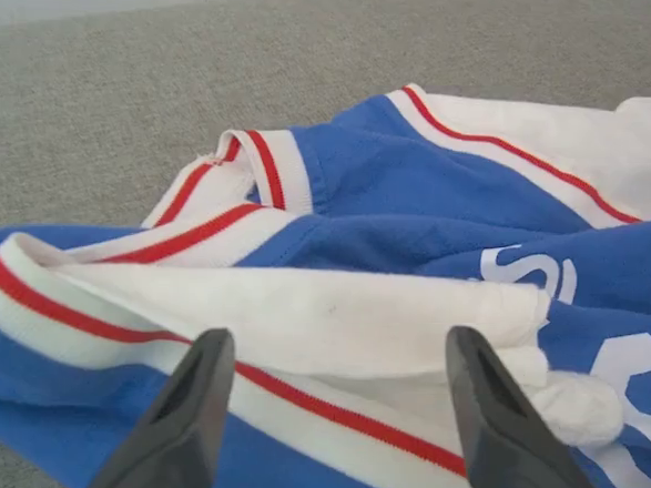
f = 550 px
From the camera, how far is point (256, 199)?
208 mm.
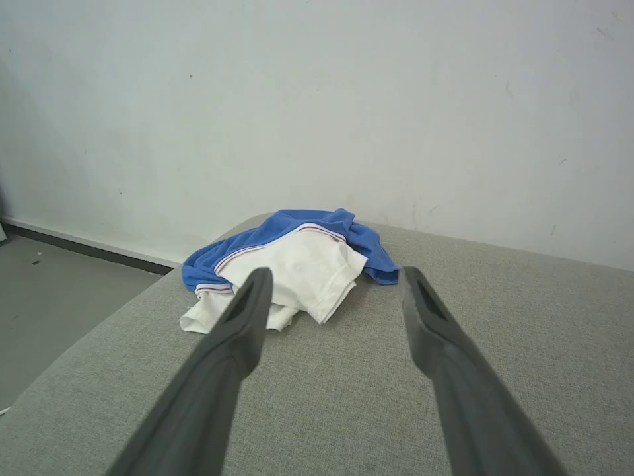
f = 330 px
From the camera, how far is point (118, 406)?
272 mm.
